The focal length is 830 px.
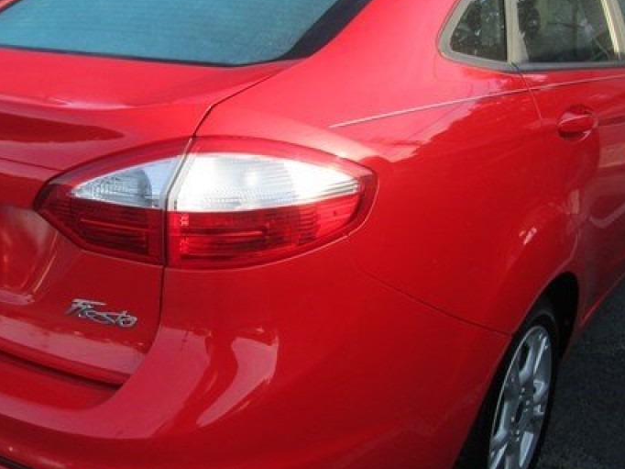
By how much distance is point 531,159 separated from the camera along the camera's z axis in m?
2.08

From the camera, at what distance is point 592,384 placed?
3.19 m

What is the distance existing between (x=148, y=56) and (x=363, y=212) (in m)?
0.68

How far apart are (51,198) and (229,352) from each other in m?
0.45

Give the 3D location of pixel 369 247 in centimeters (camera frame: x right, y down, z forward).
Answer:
(11, 2, 162)

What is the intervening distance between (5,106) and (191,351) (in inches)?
24.6

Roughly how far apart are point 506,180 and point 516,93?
257 mm

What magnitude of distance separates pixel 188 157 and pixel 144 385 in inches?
16.8

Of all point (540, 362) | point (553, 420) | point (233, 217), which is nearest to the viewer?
point (233, 217)

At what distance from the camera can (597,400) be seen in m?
3.08

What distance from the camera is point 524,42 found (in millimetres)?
2293

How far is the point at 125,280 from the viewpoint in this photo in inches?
61.3

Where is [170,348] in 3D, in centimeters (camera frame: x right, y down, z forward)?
(-26, 21, 153)

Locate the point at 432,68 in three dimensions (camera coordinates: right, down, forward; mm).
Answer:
(269, -374, 1878)

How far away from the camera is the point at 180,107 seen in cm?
156

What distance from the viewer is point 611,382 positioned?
321 centimetres

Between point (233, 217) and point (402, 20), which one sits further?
point (402, 20)

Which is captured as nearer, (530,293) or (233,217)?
(233,217)

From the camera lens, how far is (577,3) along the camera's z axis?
2731 mm

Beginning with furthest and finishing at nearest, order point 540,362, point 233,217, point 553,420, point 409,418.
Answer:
point 553,420 → point 540,362 → point 409,418 → point 233,217

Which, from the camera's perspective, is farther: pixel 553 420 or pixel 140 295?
pixel 553 420

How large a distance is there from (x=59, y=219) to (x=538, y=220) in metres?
1.17

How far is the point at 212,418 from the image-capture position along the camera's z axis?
4.97 feet
